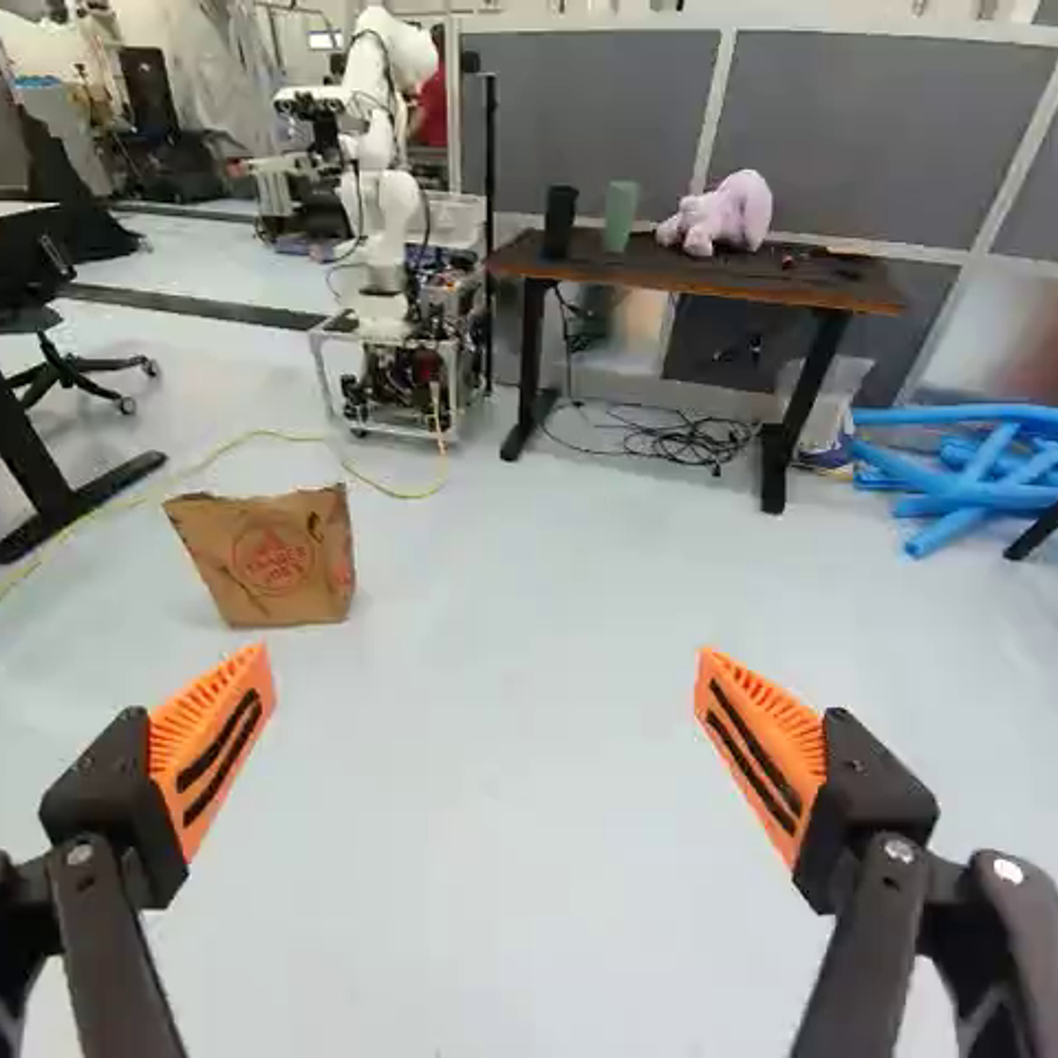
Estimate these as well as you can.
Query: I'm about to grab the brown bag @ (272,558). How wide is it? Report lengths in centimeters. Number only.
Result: 34.7
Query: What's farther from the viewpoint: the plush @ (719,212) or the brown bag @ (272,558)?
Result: plush
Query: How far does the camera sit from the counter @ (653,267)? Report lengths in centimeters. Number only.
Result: 143.2
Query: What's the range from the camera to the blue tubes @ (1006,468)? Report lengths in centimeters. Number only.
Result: 155.3
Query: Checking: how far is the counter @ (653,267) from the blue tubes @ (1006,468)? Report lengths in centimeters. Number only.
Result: 122.7
